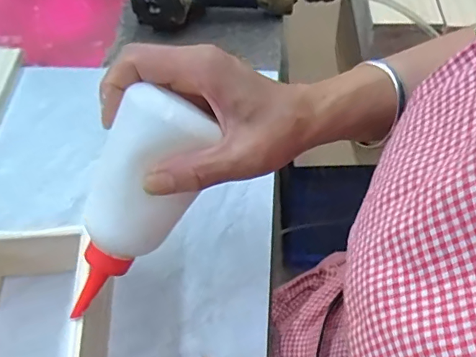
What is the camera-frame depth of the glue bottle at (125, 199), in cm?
28.4
